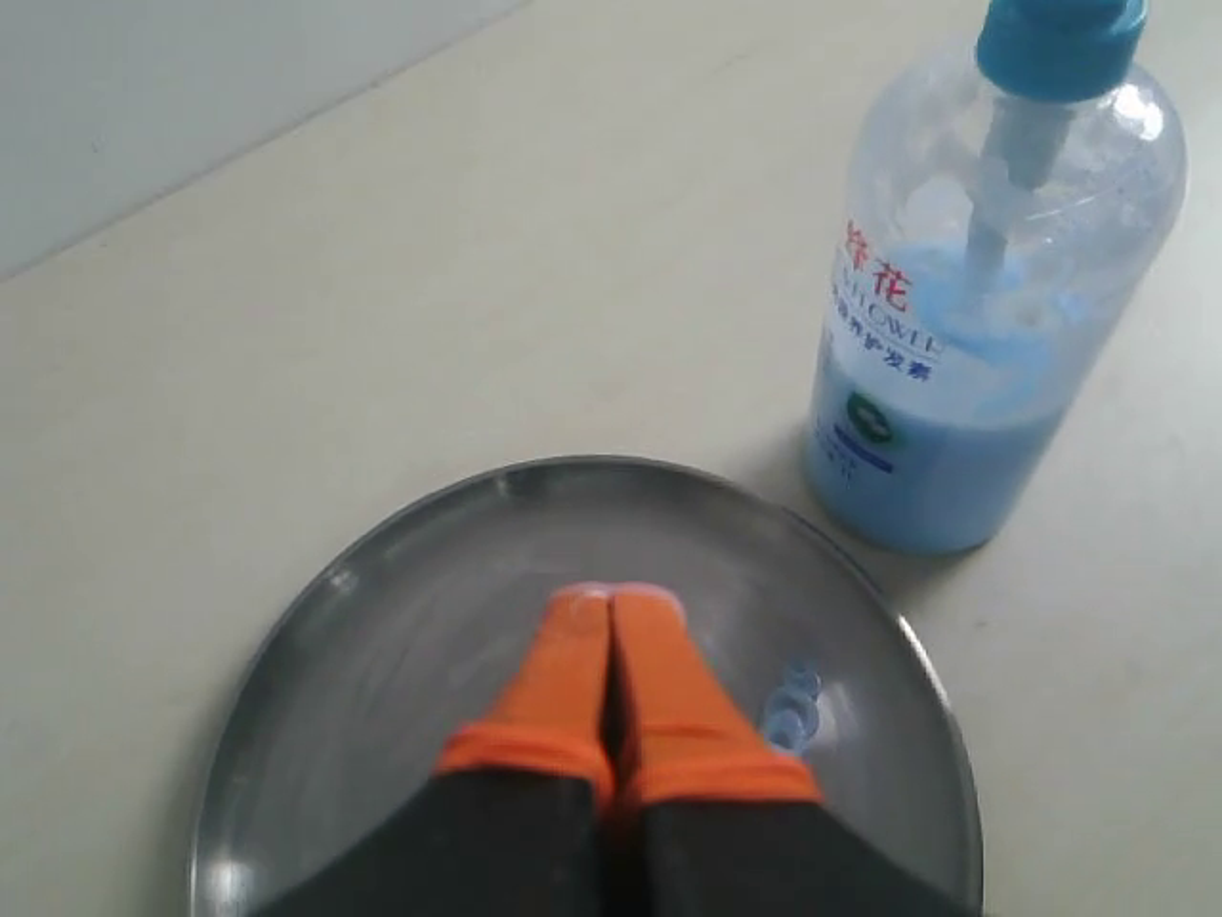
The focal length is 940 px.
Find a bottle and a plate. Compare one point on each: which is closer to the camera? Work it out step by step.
Bottle: at (1020, 172), depth ≈ 23.2 cm
Plate: at (405, 639), depth ≈ 36.0 cm
Depths: 23.2 < 36.0
Answer: bottle
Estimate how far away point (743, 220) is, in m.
0.479
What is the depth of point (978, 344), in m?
0.262
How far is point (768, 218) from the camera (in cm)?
47.8
